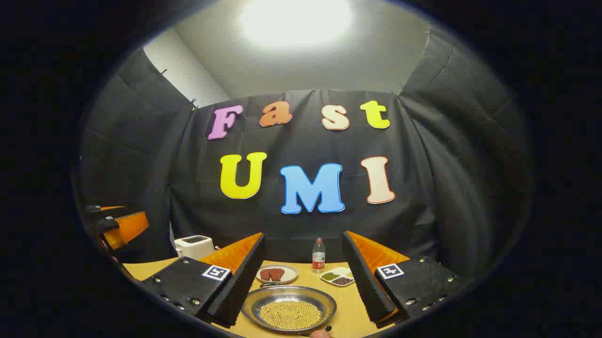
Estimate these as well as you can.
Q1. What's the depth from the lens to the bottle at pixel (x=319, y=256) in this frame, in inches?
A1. 22.9 inches.

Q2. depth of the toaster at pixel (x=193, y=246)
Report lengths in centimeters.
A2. 45.9 centimeters.

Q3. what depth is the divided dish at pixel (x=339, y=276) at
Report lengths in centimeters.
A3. 48.8 centimeters.

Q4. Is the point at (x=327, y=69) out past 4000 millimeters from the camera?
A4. No.

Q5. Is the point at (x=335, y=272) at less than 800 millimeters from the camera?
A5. Yes.

